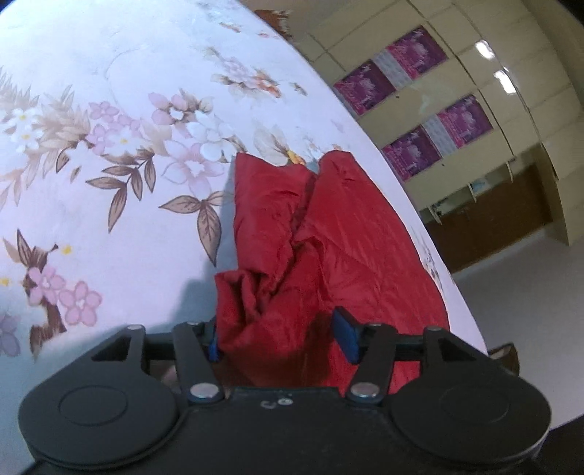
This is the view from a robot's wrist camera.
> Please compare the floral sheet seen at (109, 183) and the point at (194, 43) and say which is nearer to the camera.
Looks like the floral sheet seen at (109, 183).
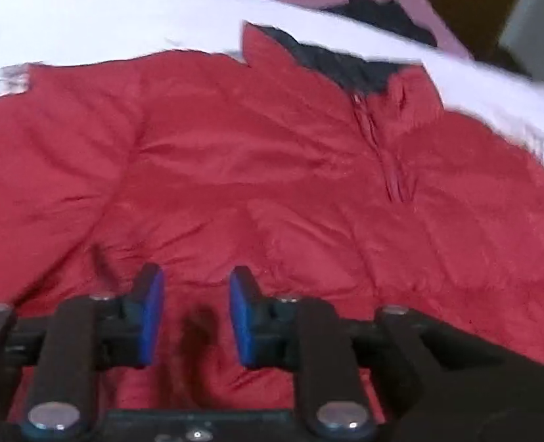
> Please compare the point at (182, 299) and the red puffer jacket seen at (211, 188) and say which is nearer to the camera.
Looks like the point at (182, 299).
